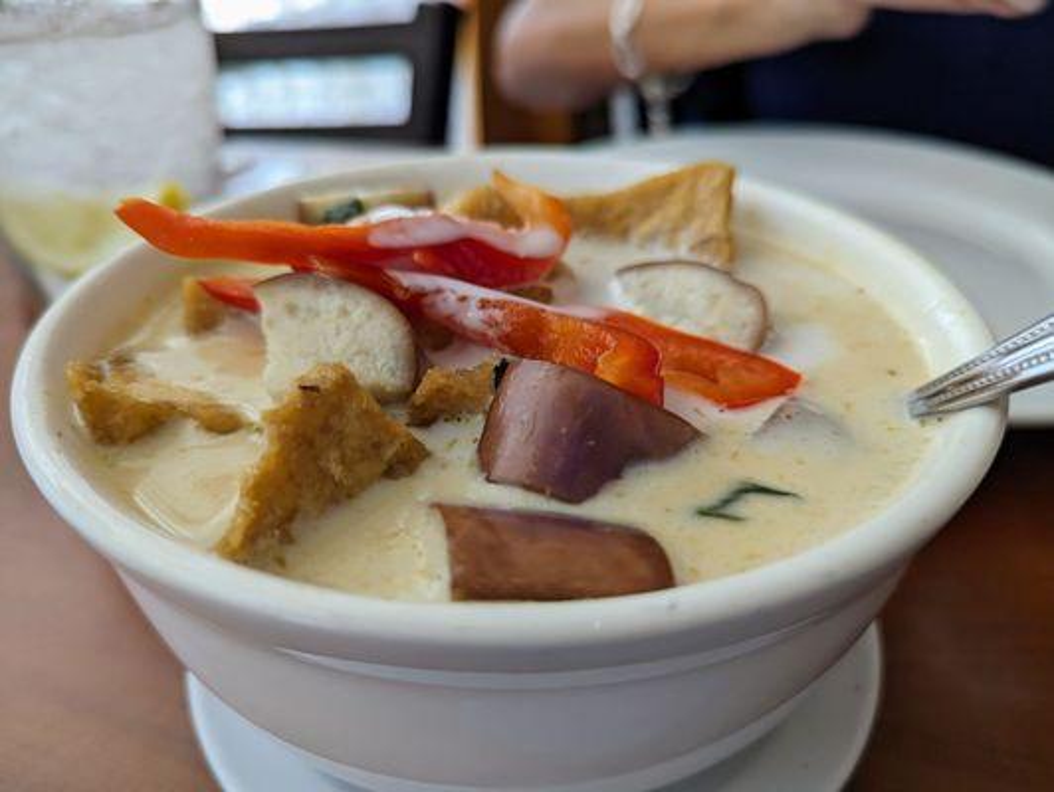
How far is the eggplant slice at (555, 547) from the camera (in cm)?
12.2
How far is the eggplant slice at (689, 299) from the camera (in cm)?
18.0
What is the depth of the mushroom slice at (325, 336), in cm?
15.8
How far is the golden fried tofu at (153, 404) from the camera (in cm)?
15.1
